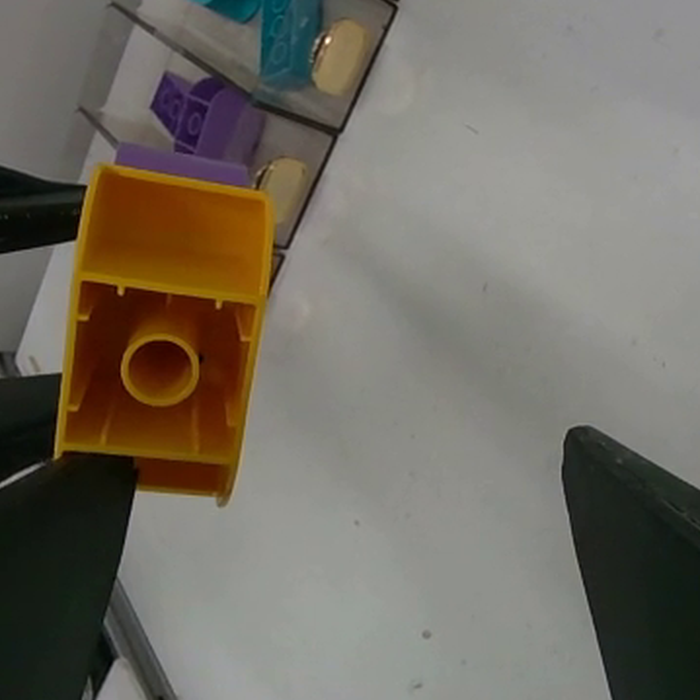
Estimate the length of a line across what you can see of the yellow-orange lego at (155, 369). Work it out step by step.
Physical span: about 5.5 cm
Endpoints: (138, 472), (187, 180)
Span in pixels = sqrt((187 - 138)^2 + (472 - 180)^2) = 296 px
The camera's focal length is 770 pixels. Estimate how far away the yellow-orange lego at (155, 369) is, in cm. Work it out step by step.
Distance from the camera = focal length * physical span / span in pixels = 770 * 5.5 / 296 = 14.3 cm
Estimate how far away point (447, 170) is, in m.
0.395
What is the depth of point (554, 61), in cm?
35.5
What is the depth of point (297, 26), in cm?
43.1
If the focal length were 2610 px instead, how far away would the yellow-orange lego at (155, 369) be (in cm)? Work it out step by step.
Distance from the camera = focal length * physical span / span in pixels = 2610 * 5.5 / 296 = 48.5 cm
